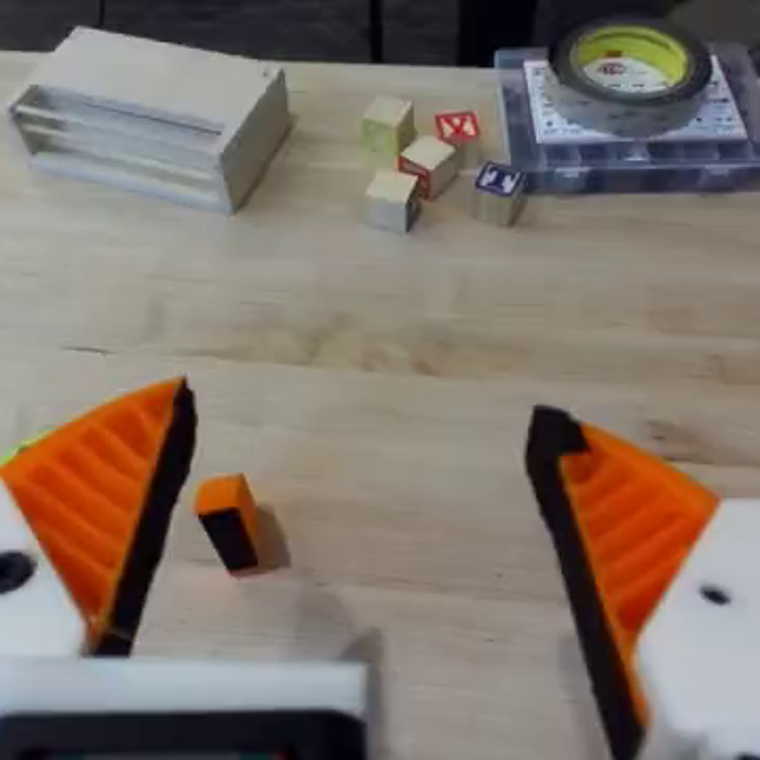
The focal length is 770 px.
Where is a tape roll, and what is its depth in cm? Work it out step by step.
Pixel: (630, 64)
Edge pixels: (556, 77), (710, 77)
Size in pixels = 710 - 556 = 154 px
Real size: about 10.5 cm
Depth = focal length * real size / size in pixels = 770 * 10.5 / 154 = 52.5 cm
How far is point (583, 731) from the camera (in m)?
0.367
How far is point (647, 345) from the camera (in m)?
0.487
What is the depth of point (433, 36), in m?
2.154
